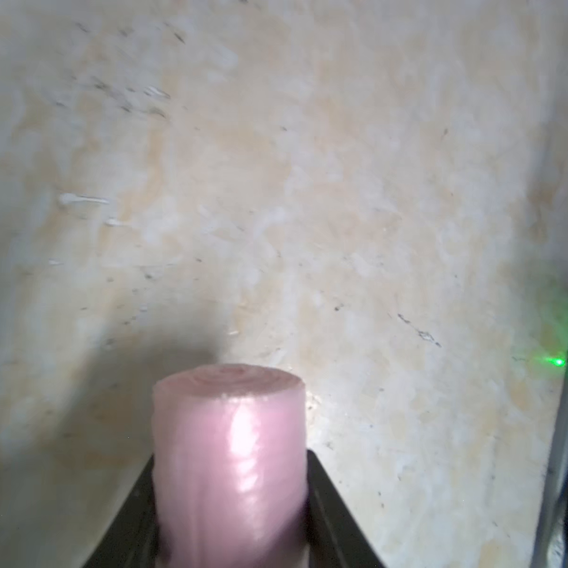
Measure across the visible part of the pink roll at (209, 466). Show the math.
Actual size ~ 3.5 cm
Edges: (153, 467), (306, 465)
Size in pixels = sqrt((306 - 153)**2 + (467 - 465)**2) = 153 px
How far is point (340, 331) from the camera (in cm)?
15.8
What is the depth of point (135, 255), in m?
0.146
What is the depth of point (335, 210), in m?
0.172
